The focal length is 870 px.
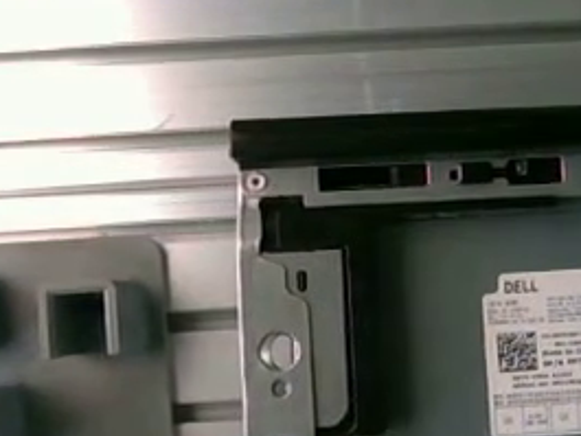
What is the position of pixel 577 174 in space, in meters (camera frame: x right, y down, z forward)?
(0.071, -0.011, 0.212)

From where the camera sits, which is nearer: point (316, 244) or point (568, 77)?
point (316, 244)

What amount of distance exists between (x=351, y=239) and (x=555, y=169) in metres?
0.05

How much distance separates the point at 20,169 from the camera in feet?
1.30

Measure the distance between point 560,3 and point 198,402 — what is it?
0.783 feet

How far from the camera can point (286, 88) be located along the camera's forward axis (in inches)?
15.35

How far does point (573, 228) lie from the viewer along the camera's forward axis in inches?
8.65

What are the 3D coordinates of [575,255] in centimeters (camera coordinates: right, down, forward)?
(7.4, 1.0, 21.9)

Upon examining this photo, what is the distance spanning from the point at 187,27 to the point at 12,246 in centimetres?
12.3

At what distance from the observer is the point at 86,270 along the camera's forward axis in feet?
1.26

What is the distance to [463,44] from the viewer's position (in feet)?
1.27

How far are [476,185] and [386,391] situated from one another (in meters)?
0.06

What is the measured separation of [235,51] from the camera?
1.289ft

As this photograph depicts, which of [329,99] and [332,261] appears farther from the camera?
[329,99]

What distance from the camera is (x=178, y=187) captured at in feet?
1.28

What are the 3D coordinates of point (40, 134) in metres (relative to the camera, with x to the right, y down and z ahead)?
(-0.109, -0.036, 0.397)

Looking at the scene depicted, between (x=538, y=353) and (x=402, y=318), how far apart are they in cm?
3.6

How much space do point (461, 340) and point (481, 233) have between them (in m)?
0.03

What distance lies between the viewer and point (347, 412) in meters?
0.21

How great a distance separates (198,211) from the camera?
0.39 meters
